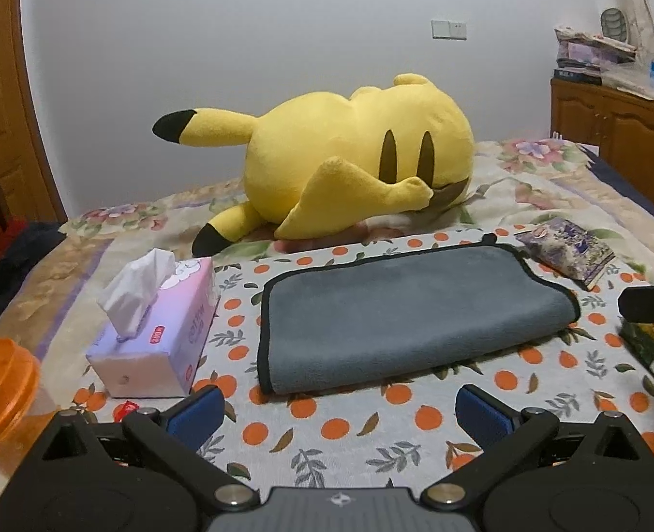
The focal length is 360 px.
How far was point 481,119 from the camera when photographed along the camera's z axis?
61.53 inches

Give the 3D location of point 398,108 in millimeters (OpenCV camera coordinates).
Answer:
(111, -255, 530)

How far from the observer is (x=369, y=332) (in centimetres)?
30.7

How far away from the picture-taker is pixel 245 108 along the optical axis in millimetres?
1451

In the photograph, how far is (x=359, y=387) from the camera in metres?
0.276

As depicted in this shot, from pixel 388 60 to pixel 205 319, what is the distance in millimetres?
1485

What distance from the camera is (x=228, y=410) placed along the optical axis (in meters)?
0.270

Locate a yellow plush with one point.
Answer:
[354,163]

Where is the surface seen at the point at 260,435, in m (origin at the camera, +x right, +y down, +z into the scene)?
(-0.052, 0.126, 0.245)

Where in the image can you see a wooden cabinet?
[639, 129]

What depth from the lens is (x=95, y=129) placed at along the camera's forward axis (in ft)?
4.460

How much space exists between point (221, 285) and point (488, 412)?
15.31 inches

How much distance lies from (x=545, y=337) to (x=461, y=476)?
29.3 cm

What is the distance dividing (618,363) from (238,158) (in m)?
1.579

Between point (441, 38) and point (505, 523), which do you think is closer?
point (505, 523)

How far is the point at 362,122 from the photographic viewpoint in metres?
0.536

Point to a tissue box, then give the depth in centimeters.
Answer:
[156, 328], 28.2 centimeters

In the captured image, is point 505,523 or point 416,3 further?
point 416,3

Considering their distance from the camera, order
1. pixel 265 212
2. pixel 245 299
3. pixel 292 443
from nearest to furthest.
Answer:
pixel 292 443 < pixel 245 299 < pixel 265 212

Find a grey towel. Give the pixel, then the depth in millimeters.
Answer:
[402, 316], 325 millimeters

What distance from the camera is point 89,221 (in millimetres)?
725
